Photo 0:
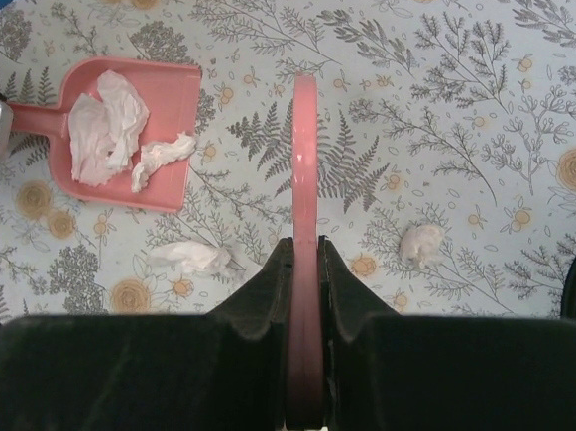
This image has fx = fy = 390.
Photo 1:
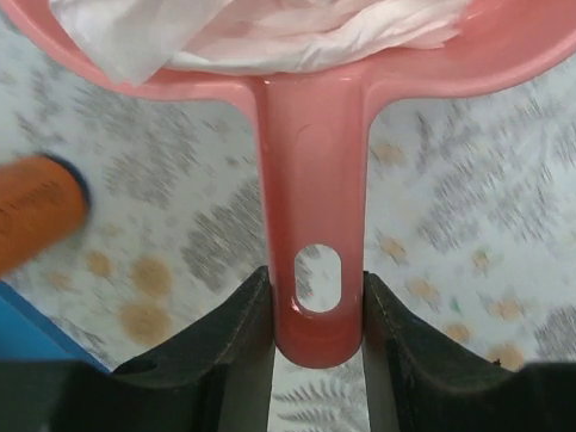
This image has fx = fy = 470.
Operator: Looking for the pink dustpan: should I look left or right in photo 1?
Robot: Right
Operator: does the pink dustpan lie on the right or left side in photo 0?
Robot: Left
